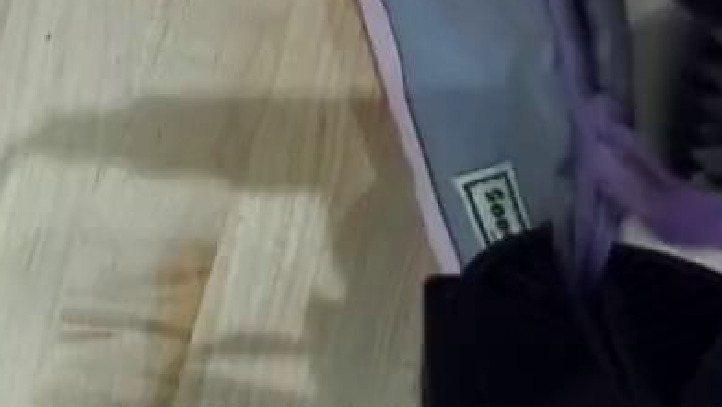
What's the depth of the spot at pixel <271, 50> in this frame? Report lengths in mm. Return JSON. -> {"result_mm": 257}
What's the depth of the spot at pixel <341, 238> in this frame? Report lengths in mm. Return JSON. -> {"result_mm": 260}
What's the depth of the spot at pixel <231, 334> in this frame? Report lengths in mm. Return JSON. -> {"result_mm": 256}
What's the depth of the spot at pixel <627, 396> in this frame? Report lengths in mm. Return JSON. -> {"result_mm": 121}
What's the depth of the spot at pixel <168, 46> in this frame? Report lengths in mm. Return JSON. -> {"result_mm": 253}
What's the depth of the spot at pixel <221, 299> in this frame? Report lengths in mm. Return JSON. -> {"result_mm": 256}
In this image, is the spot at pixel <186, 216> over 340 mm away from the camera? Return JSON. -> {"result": false}
